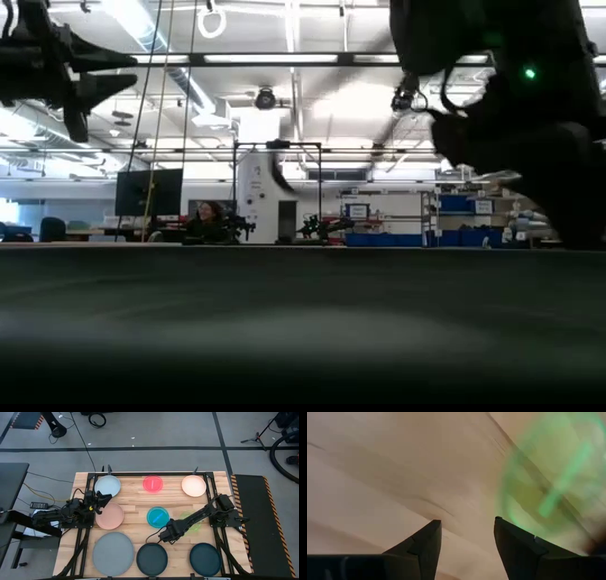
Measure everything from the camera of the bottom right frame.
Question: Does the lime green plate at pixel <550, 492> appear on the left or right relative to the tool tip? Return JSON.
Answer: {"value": "right"}

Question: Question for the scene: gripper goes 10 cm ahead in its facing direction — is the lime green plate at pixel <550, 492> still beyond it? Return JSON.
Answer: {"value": false}

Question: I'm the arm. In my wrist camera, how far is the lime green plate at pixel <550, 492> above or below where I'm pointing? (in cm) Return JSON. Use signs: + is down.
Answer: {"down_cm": -0.6}

